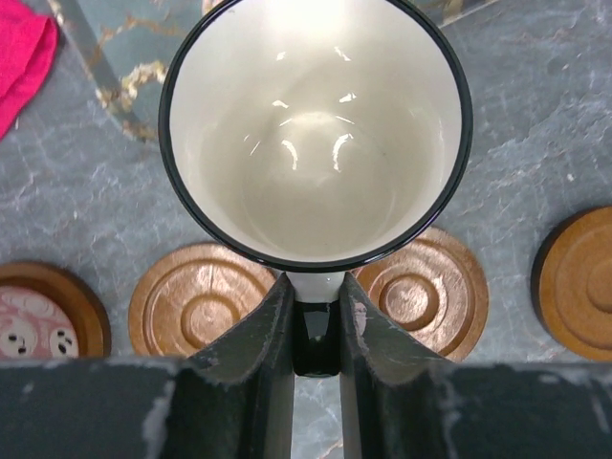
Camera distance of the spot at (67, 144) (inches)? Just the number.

11.2

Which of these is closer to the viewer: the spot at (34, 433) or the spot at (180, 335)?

spot at (34, 433)

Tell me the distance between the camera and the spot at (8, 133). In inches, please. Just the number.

11.2

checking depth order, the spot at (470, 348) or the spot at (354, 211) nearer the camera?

spot at (354, 211)

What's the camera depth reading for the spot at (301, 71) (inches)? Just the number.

5.5

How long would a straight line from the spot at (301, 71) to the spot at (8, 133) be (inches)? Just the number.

9.7

